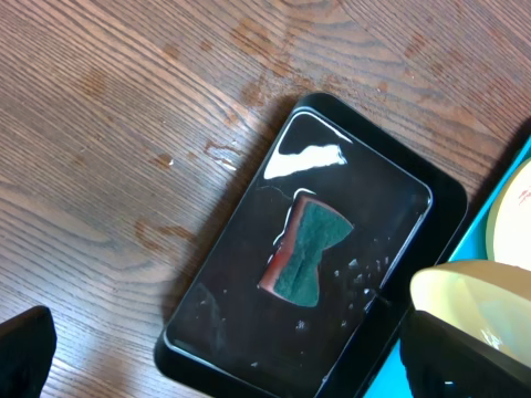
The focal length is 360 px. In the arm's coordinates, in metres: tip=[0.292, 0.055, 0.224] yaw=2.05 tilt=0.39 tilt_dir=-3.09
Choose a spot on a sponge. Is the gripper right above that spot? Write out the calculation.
Sponge: at (318, 227)
Where the gripper would land: (185, 210)
Error right in the image ≈ 0.124 m
Error up in the image ≈ -0.017 m
Image right, in the arm's axes = (cos(yaw), sin(yaw)) = (cos(2.05), sin(2.05)) = (-0.461, 0.887)
Image up, in the arm's axes = (-sin(yaw), cos(yaw)) = (-0.887, -0.461)
Move = error right * image right + error up * image up = 0.124 * (-0.461, 0.887) + (-0.017) * (-0.887, -0.461) = (-0.042, 0.118) m
New position = tip + move = (0.292, 0.055) + (-0.042, 0.118) = (0.250, 0.173) m
Length of the move = sqrt((-0.042)^2 + 0.118^2) = 0.125 m
Lined up (within 0.02 m)? 0.125 >= 0.02, so no
